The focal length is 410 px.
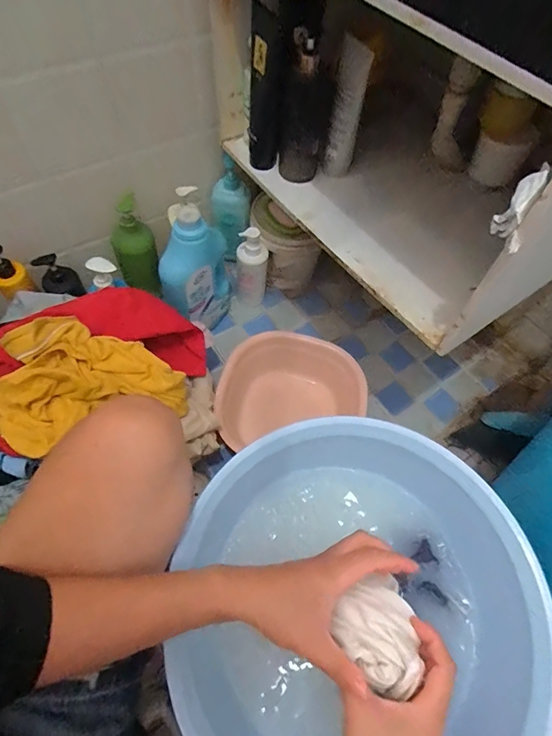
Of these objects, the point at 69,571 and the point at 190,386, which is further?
the point at 190,386

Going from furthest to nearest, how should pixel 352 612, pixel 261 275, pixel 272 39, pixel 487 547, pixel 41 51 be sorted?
pixel 261 275 > pixel 41 51 > pixel 272 39 > pixel 487 547 > pixel 352 612

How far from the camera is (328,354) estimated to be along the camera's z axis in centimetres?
86.0

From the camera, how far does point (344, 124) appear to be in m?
0.645

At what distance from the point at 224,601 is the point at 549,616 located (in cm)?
33.8

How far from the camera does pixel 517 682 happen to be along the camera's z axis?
0.454 metres

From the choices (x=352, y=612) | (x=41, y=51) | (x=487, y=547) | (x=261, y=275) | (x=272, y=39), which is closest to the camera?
(x=352, y=612)

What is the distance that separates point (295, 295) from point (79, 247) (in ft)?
1.638

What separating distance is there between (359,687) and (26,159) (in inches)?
33.05

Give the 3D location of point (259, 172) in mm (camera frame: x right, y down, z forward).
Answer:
(-29, -353, 739)

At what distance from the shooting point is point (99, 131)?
2.318 feet

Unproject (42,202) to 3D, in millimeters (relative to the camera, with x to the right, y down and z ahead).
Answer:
(-426, -302, 747)

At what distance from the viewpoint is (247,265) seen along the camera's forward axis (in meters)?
0.884

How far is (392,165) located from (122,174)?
50.4cm

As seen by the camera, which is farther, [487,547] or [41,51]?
[41,51]

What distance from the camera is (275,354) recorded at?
0.857m

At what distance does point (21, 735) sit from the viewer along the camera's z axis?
0.329m

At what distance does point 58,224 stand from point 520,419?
3.182 feet

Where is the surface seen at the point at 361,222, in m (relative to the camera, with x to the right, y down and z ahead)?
(0.143, -0.241, 0.681)

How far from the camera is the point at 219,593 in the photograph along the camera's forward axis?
32.6 cm

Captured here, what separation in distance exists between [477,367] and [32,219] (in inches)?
39.03

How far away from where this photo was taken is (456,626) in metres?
0.506

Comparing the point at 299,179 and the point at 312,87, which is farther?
the point at 299,179
